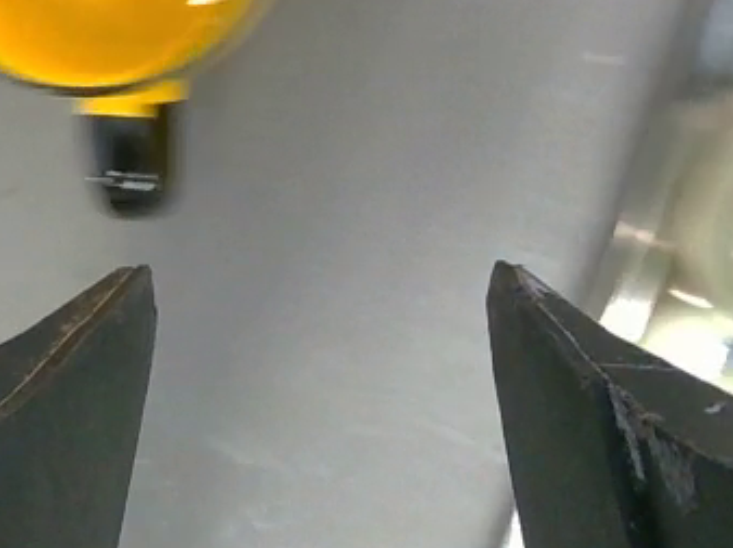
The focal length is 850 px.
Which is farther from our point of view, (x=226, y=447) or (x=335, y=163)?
(x=226, y=447)

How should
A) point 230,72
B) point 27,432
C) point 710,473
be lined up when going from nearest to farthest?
point 710,473, point 27,432, point 230,72

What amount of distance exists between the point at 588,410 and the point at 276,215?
198 millimetres

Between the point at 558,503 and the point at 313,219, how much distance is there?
0.609ft

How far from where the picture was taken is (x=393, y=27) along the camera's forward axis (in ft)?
0.88

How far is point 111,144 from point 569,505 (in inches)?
8.01

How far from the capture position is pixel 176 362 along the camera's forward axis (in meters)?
0.30

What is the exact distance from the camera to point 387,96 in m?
0.28

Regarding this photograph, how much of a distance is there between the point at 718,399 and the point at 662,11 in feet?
0.70

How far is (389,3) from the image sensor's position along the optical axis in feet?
0.88

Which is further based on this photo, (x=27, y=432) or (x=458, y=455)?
(x=458, y=455)

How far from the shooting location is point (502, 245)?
291 mm

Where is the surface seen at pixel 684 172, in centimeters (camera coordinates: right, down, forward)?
(10.4, -3.4, 28.3)

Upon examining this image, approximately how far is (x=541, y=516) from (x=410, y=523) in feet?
0.68

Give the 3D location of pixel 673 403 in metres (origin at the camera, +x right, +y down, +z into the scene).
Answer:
(0.031, 0.013, 0.090)

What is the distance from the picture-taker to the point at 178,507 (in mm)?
311

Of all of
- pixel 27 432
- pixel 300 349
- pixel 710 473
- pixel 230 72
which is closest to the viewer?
pixel 710 473

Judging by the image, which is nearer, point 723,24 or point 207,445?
point 723,24

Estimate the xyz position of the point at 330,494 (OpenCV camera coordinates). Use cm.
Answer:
(-1.3, 7.8, 31.3)

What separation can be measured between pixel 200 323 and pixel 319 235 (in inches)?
2.03

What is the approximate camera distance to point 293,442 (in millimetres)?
307

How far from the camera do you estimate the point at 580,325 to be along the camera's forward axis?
116 mm

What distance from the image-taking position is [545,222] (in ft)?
0.95
